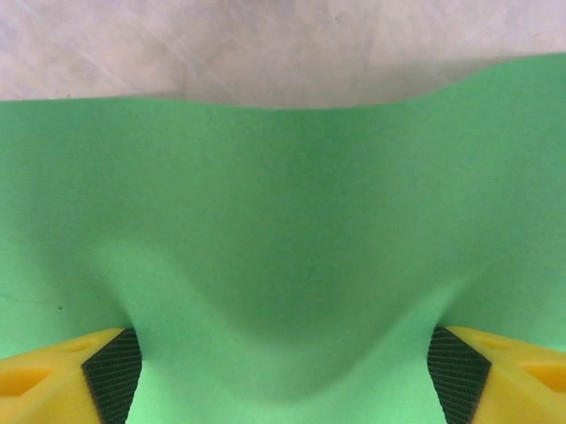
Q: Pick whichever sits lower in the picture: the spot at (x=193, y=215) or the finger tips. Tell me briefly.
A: In the picture, the finger tips appear lower than the spot at (x=193, y=215).
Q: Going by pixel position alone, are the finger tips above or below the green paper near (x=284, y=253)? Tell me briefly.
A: The finger tips appear below the green paper near (x=284, y=253) in the frame.
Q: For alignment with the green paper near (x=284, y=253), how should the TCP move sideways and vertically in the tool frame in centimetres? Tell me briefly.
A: About 0 cm left and 3 cm up.
